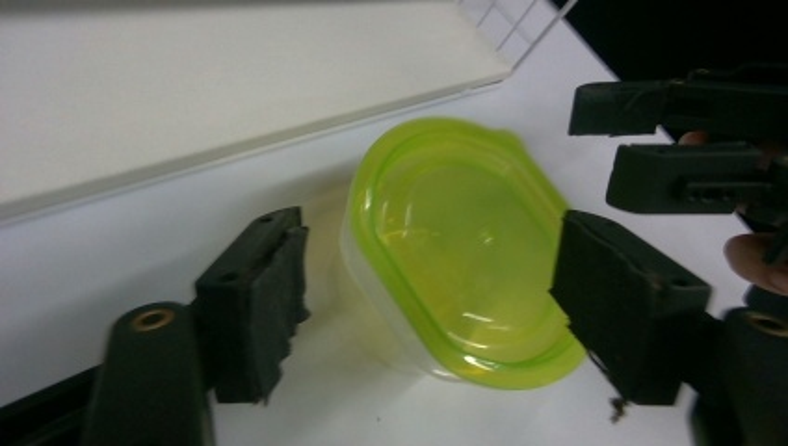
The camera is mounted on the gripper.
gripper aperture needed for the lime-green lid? 10.0 cm
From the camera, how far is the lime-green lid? 14.8 cm
